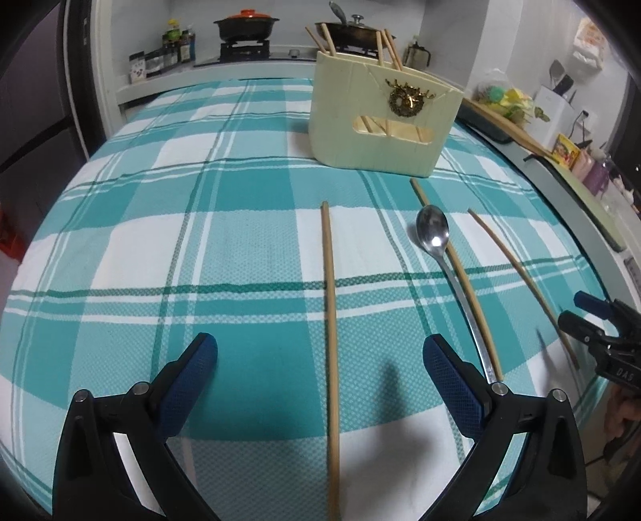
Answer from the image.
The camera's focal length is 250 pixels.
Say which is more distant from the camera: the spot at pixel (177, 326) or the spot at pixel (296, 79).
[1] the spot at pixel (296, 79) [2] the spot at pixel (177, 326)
1
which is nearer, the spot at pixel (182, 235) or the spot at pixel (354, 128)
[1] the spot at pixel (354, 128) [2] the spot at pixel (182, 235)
2
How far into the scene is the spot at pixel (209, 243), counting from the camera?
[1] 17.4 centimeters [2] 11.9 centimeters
1
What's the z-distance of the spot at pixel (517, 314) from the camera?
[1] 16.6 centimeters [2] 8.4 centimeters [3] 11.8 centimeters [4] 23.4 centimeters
1
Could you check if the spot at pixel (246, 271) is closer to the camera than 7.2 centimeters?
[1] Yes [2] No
2
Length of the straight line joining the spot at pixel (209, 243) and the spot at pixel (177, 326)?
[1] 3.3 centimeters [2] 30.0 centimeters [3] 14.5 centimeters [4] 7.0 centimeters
4
